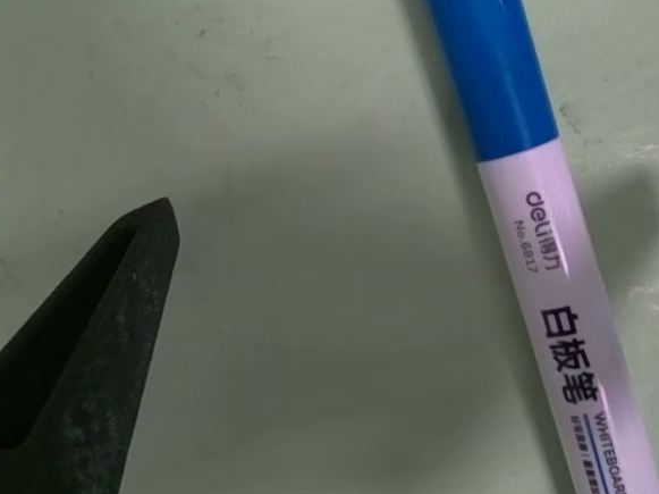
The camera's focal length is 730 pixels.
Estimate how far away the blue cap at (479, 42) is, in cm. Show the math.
Physical size ≈ 1.5 cm
Edge pixels: (445, 54), (528, 27)
Apparent size = √((528 - 445)² + (54 - 27)²) = 87 px
Depth = focal length · physical size / apparent size = 730 · 1.5 / 87 = 12.6 cm
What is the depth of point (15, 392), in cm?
8.2
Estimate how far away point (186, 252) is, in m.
0.140
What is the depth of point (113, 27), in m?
0.133
